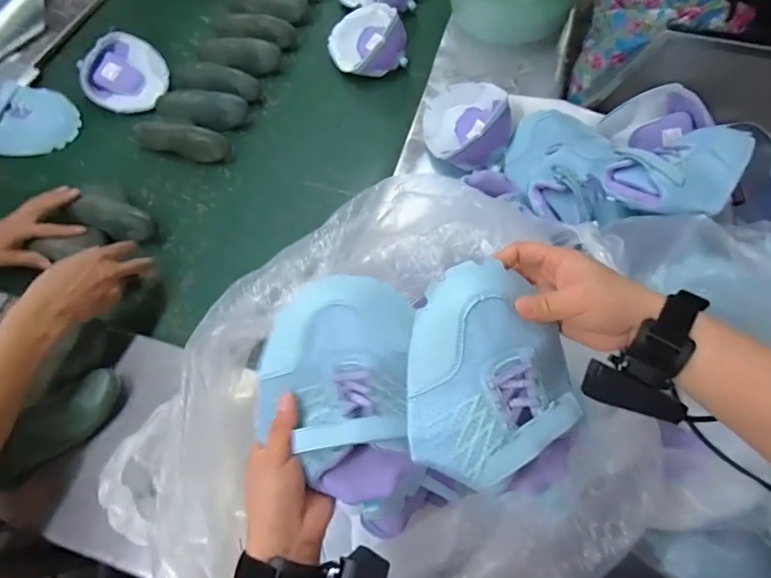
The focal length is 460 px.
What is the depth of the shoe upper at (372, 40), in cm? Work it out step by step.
Endpoints: (327, 40), (407, 40)
Physical size ≈ 15.8 cm
Size in pixels = 407 − 327 = 80 px
Depth = focal length × physical size / size in pixels = 460 × 15.8 / 80 = 90.8 cm
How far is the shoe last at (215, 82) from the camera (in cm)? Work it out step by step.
Endpoints: (179, 71), (262, 89)
Physical size ≈ 16.6 cm
Size in pixels = √((262 − 179)² + (89 − 71)²) = 85 px
Depth = focal length × physical size / size in pixels = 460 × 16.6 / 85 = 89.8 cm
